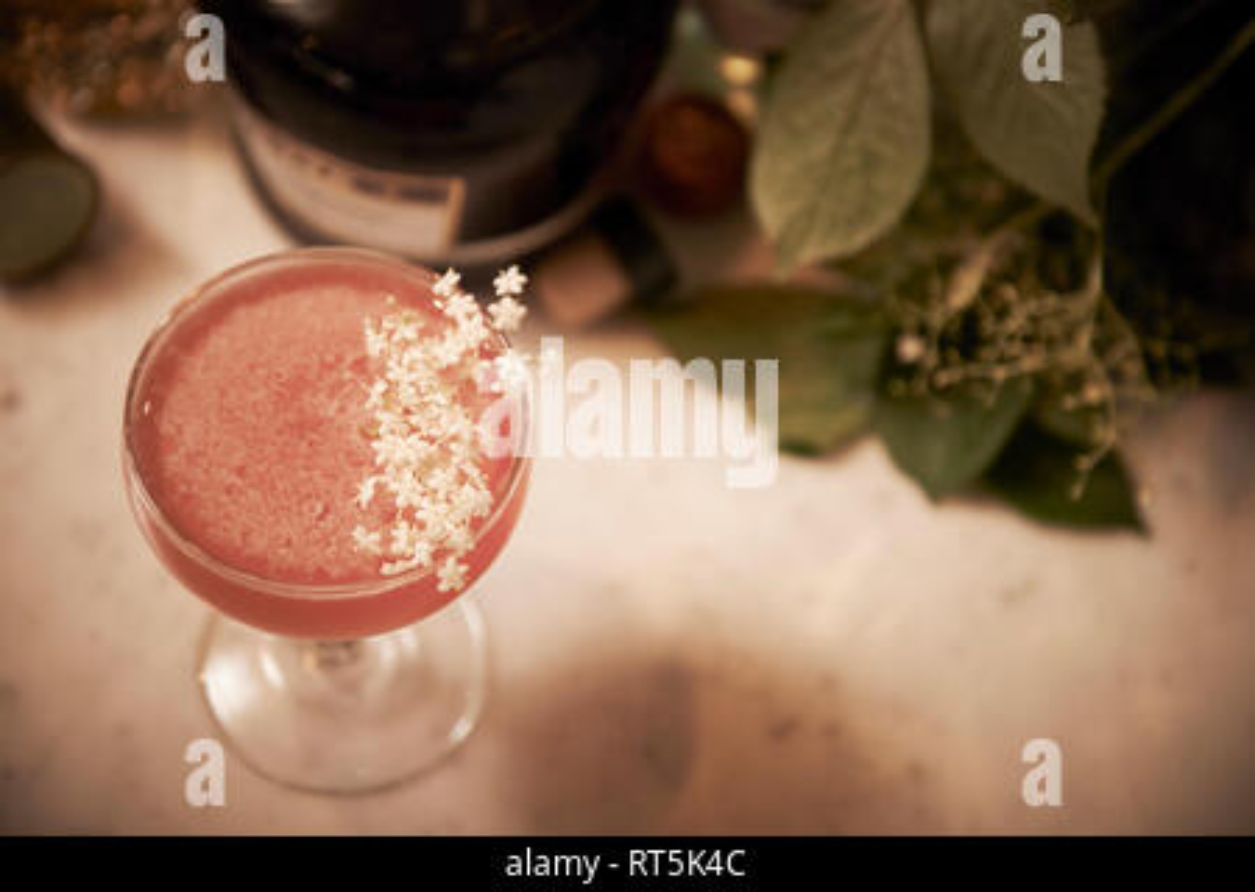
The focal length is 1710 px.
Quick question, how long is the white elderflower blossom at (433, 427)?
0.065 metres.
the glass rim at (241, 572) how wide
0.091 metres.
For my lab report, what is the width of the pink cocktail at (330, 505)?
0.089 metres.
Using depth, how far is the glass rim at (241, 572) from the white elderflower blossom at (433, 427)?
0.053 metres.
